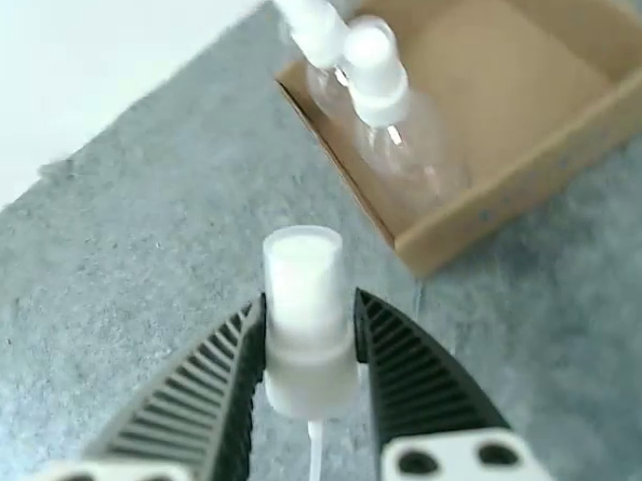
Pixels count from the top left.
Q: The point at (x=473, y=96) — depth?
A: The scene depth at the point at (x=473, y=96) is 30.5 centimeters.
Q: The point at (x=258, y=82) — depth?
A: The scene depth at the point at (x=258, y=82) is 37.6 centimeters.
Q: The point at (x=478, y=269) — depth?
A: The scene depth at the point at (x=478, y=269) is 25.2 centimeters.
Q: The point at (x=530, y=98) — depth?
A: The scene depth at the point at (x=530, y=98) is 29.0 centimeters.
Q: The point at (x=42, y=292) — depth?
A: The scene depth at the point at (x=42, y=292) is 40.4 centimeters.
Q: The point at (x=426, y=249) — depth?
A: The scene depth at the point at (x=426, y=249) is 24.7 centimeters.
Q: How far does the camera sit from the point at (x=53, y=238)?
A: As far as I can tell, the point at (x=53, y=238) is 41.7 centimeters from the camera.
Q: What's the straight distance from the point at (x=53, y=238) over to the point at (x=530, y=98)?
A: The point at (x=530, y=98) lies at a distance from the point at (x=53, y=238) of about 38.2 centimeters.
